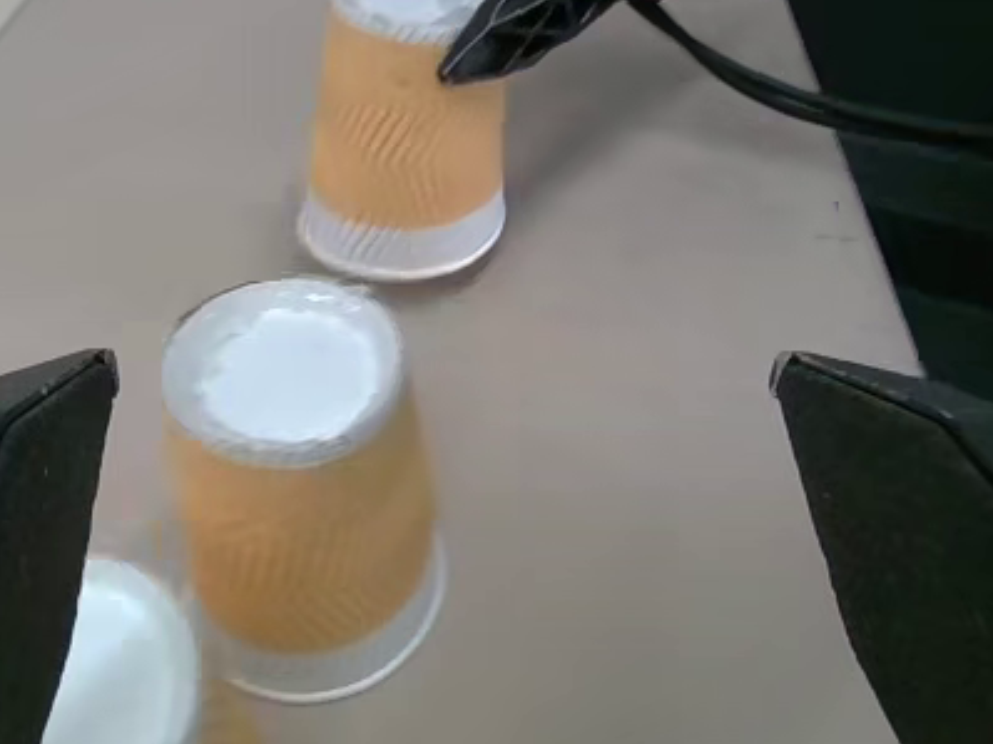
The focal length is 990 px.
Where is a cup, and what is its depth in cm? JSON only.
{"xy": [302, 483], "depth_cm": 19.8}
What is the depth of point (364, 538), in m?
0.214
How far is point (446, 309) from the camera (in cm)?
33.0
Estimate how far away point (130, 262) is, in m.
0.360
